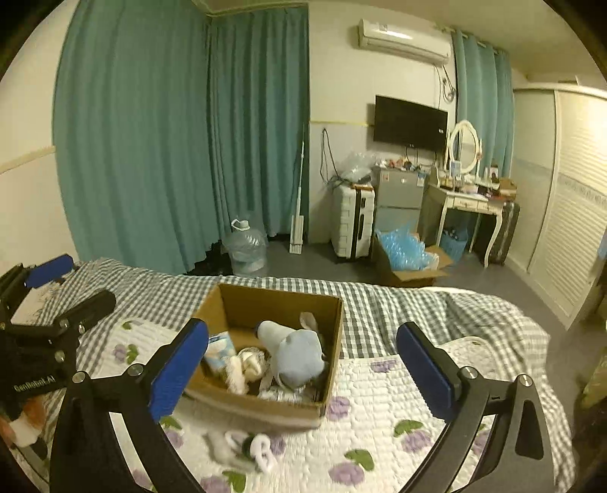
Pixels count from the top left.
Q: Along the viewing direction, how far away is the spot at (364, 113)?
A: about 1723 millimeters
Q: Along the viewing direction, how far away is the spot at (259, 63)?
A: about 1571 millimeters
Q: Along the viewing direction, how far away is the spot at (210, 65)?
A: about 1468 millimeters
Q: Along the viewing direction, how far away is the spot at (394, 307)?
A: about 494 millimeters
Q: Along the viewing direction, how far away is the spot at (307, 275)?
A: about 1820 millimeters
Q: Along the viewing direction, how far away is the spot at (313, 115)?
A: about 1778 millimeters
